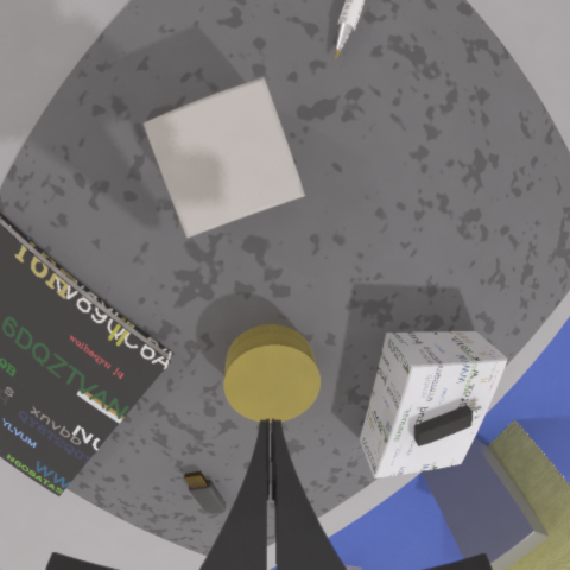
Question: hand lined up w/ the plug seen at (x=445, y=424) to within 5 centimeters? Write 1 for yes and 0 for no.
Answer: 0

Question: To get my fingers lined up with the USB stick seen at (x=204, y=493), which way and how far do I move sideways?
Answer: left by 0.043 meters

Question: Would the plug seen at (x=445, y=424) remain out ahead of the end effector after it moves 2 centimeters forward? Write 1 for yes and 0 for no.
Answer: 1

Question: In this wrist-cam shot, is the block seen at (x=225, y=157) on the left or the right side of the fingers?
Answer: left

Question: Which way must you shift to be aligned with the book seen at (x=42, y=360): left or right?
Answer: left

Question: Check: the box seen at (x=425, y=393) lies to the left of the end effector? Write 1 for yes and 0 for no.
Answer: 0

